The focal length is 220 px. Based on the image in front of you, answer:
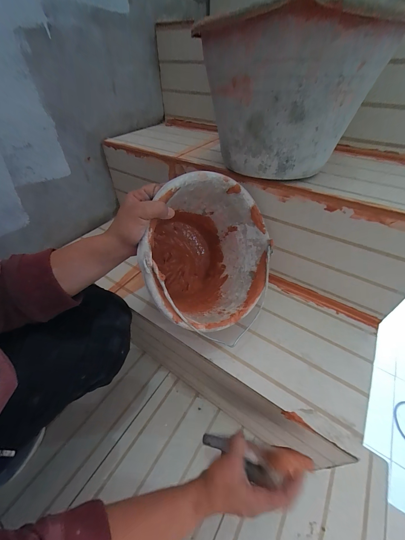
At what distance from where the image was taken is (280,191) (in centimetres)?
39.4

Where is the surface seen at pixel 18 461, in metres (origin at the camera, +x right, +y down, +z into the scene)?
(-0.344, 0.358, 0.407)

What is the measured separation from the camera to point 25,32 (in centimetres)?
39.8

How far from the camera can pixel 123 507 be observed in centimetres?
25.9

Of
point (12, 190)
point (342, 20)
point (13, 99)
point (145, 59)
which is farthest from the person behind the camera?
point (145, 59)

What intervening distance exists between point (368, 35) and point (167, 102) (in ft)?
2.091

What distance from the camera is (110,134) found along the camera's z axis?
60.1 centimetres

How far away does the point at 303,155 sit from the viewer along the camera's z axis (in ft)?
1.147

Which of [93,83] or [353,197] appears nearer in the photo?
[353,197]

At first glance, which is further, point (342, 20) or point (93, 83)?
point (93, 83)

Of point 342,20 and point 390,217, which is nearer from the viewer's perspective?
point 342,20

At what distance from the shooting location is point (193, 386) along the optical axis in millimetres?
546

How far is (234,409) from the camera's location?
0.459 m

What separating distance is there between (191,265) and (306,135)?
31.5 cm

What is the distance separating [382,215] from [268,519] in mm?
573

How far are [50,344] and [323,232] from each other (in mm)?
480

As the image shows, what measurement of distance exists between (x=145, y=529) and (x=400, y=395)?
1.745 m

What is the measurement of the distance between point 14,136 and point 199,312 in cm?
51.1

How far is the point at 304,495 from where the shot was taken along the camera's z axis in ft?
1.386

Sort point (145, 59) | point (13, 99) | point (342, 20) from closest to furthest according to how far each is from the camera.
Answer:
point (342, 20), point (13, 99), point (145, 59)

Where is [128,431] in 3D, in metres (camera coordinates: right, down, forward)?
(-0.169, 0.368, 0.496)

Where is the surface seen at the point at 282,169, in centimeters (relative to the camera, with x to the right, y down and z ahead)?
(13.4, -17.0, 36.7)

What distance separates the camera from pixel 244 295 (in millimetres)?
405
